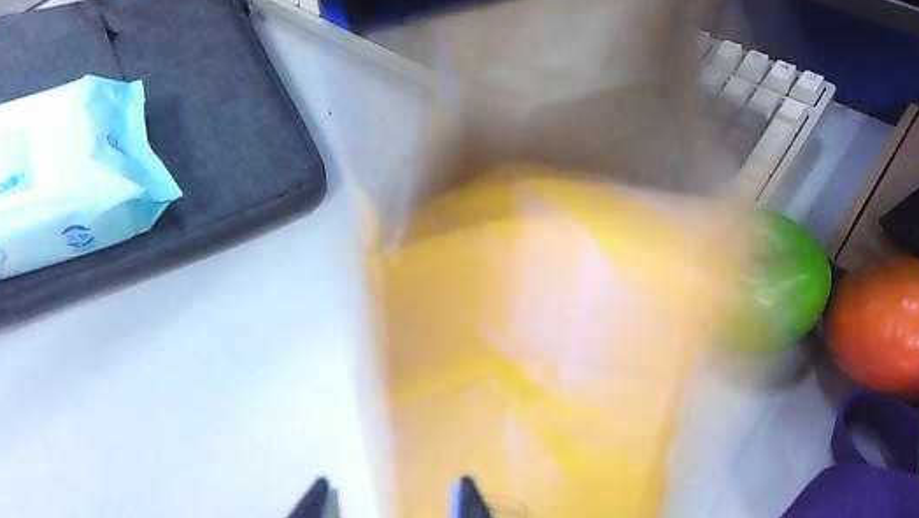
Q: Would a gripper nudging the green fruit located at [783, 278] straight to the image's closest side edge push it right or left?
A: right
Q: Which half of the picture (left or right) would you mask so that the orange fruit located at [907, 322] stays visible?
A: left
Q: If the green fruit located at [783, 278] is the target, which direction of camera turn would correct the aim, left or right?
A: right
